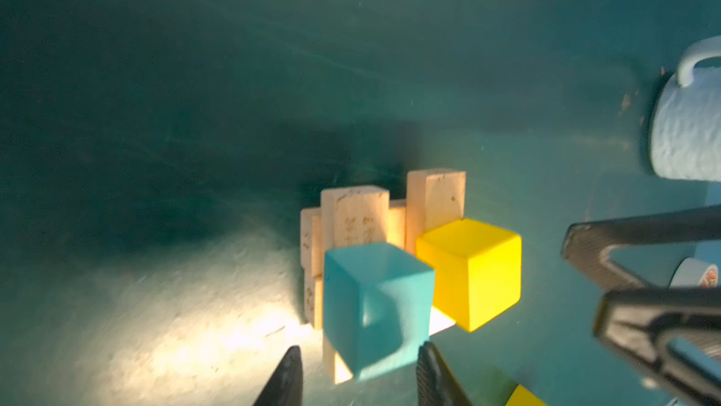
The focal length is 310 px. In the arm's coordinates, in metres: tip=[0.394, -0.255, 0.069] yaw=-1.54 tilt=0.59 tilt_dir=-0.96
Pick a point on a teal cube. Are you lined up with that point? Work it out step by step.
Teal cube: at (379, 284)
Going straight down, the gripper lands at: (346, 347)
Offset right in the picture: about 0.010 m
Offset up in the picture: about 0.020 m
Picture right, in the arm's axes = (cos(yaw), sin(yaw)) = (cos(-1.54), sin(-1.54)) = (0.031, -1.000)
Picture up, in the arm's axes = (-sin(yaw), cos(yaw)) = (1.000, 0.031)
Move = offset right * picture right + offset up * picture up = 0.010 * (0.031, -1.000) + 0.020 * (1.000, 0.031) = (0.020, -0.009) m
Goal = tip + move = (0.394, -0.255) + (0.020, -0.009) = (0.414, -0.264) m
Distance to move = sqrt(0.020^2 + (-0.009)^2) = 0.022 m
Lined up (within 0.02 m)? 0.022 >= 0.02, so no
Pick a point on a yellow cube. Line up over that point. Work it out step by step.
Yellow cube: at (471, 251)
Going straight down, the gripper lands at: (346, 347)
Offset right in the picture: about 0.054 m
Offset up in the picture: about 0.020 m
Picture right, in the arm's axes = (cos(yaw), sin(yaw)) = (cos(-1.54), sin(-1.54)) = (0.031, -1.000)
Picture up, in the arm's axes = (-sin(yaw), cos(yaw)) = (1.000, 0.031)
Move = offset right * picture right + offset up * picture up = 0.054 * (0.031, -1.000) + 0.020 * (1.000, 0.031) = (0.022, -0.053) m
Goal = tip + move = (0.394, -0.255) + (0.022, -0.053) = (0.416, -0.308) m
Distance to move = sqrt(0.022^2 + (-0.053)^2) = 0.057 m
Lined up to begin with (within 0.02 m)? 0.057 >= 0.02, so no
